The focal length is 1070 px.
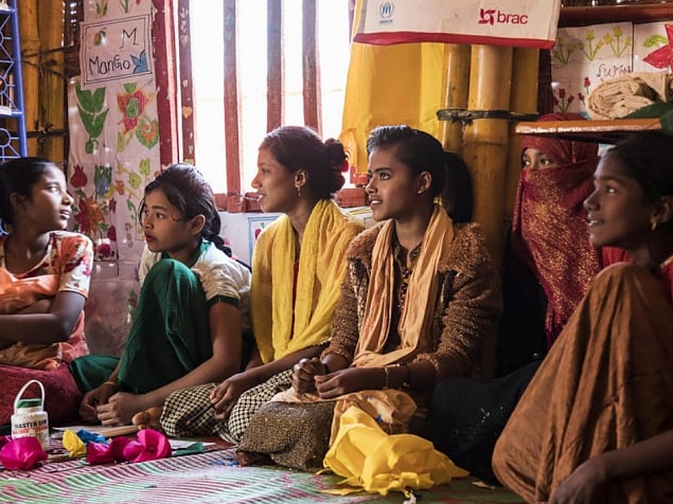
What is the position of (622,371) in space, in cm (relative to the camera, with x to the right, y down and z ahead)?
(69, 29, 259)

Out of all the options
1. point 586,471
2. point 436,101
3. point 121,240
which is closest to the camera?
point 586,471

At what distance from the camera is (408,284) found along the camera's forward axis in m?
3.71

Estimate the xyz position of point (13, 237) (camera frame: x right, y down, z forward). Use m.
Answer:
(-1.44, -0.06, 4.78)

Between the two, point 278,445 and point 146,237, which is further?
point 146,237

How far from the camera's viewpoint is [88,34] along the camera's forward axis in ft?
18.6

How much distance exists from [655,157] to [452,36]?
1.29 metres

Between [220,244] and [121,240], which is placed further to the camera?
[121,240]

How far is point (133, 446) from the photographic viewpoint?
364 cm

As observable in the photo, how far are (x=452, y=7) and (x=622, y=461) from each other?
1858 mm

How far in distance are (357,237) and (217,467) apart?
0.98m

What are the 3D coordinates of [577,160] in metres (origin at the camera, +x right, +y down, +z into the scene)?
(0.83, -0.32, 3.72)

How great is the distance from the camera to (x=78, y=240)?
483 cm

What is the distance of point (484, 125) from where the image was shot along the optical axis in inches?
157

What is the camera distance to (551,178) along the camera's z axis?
3.70m

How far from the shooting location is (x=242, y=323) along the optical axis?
4465 millimetres

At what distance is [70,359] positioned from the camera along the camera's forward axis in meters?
4.72

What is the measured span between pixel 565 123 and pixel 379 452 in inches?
45.1

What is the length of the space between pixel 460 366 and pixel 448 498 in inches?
22.8

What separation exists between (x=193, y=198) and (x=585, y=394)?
2.25 m

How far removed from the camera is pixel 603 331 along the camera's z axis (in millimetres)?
2644

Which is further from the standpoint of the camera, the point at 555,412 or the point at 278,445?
the point at 278,445

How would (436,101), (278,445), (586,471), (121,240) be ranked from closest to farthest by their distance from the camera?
(586,471), (278,445), (436,101), (121,240)
